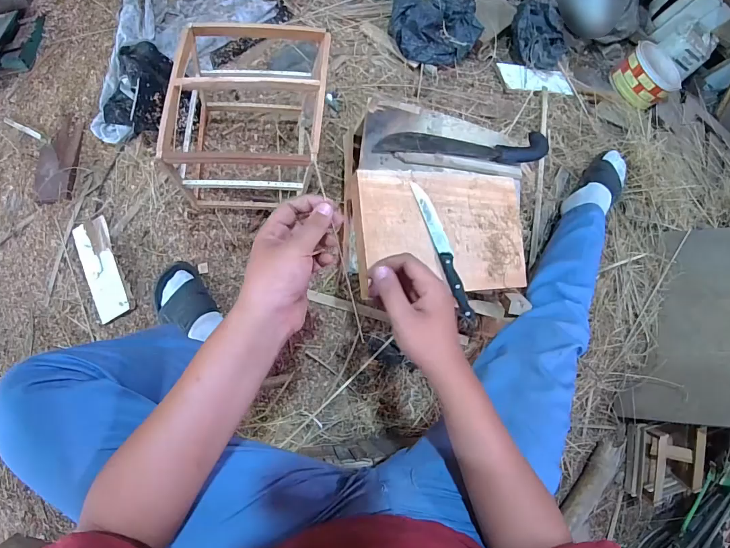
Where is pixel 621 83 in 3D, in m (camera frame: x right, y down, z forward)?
(0.799, -0.624, 1.016)

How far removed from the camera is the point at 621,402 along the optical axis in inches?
34.44

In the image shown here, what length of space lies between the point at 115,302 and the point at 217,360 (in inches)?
21.72

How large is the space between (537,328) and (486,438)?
0.943 ft

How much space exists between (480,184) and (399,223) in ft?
0.554

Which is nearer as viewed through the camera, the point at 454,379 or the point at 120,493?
the point at 120,493

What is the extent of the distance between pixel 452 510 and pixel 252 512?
0.228 metres

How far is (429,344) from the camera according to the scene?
406 mm

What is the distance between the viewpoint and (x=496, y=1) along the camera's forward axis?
3.213 feet

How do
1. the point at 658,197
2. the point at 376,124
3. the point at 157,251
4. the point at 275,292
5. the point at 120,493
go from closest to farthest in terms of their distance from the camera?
1. the point at 120,493
2. the point at 275,292
3. the point at 376,124
4. the point at 157,251
5. the point at 658,197

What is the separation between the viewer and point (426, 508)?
412 mm

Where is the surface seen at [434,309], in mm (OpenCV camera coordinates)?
(70, 36, 415)

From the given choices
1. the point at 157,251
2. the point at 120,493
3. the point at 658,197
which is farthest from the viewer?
the point at 658,197

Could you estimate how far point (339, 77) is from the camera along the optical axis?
2.929 feet

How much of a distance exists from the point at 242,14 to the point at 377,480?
1028 millimetres

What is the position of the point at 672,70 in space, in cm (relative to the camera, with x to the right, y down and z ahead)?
(99.2, -69.7, 94.9)

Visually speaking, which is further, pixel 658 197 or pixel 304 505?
pixel 658 197

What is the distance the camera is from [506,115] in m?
0.953

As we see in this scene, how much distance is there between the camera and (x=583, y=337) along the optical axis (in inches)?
24.39

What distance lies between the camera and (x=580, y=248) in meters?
0.771

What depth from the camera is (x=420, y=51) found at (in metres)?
0.908

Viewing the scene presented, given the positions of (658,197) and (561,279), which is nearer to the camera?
(561,279)

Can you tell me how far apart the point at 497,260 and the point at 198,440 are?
0.526 m
